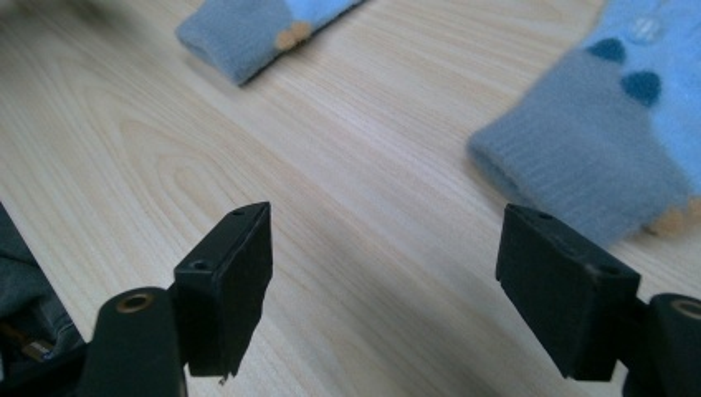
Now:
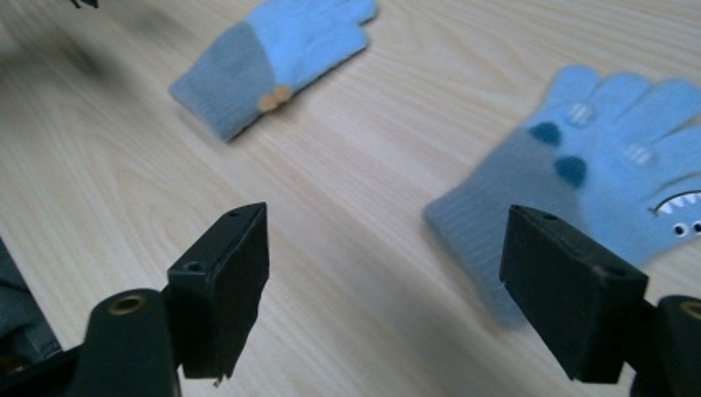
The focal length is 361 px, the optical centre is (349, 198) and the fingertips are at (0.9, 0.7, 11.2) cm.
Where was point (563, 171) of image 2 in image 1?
[631, 89]
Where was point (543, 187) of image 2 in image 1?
[607, 109]
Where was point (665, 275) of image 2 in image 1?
out of view
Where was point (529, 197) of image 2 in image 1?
[591, 121]
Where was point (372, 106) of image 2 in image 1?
[400, 42]
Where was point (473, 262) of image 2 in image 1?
[533, 188]
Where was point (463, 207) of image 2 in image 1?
[517, 131]
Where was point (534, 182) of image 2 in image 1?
[597, 104]
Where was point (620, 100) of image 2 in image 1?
[691, 13]
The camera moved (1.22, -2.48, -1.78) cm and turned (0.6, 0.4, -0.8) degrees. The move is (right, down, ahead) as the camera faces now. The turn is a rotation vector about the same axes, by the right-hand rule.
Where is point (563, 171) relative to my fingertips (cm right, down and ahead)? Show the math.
In image 1: (631, 89)
Lens distortion: small
Without the rotation = (631, 89) rotated by (-0.6, -0.4, 0.8) degrees = (628, 98)
Parallax in y = 98 - 171 = -73 px
Pixels from centre = 98 - 198 = -100 px
Depth = (focal length * move down - pixels from centre * move ahead) / parallax = (361 * (-2.48) - (-100) * (-1.78)) / (-73) = (-895.28 - 178) / (-73) = -1073.28 / (-73) = 14.7 cm
Right of the camera = (x - centre x) * depth / focal length = (563 - 349) * 14.7 / 361 = 8.7 cm
Down from the camera = (y - centre y) * depth / focal length = (171 - 198) * 14.7 / 361 = -1.1 cm
Offset = (right, down, depth) - fingertips = (8.7, -1.1, 14.7) - (0.9, 0.7, 11.2) = (7.8, -1.8, 3.5) cm
Would the fingertips close on that exact spot? no
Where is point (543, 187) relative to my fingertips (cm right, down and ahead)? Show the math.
In image 1: (607, 109)
Lens distortion: small
Without the rotation = (607, 109) rotated by (-0.6, -0.4, 0.8) degrees = (604, 117)
Parallax in y = 117 - 187 = -70 px
Pixels from centre = 117 - 198 = -81 px
Depth = (focal length * move down - pixels from centre * move ahead) / parallax = (361 * (-2.48) - (-81) * (-1.78)) / (-70) = (-895.28 - 144.18) / (-70) = -1039.46 / (-70) = 14.8 cm
Right of the camera = (x - centre x) * depth / focal length = (543 - 349) * 14.8 / 361 = 8.0 cm
Down from the camera = (y - centre y) * depth / focal length = (187 - 198) * 14.8 / 361 = -0.5 cm
Offset = (right, down, depth) - fingertips = (8.0, -0.5, 14.8) - (0.9, 0.7, 11.2) = (7.1, -1.2, 3.6) cm
Would the fingertips close on that exact spot? no
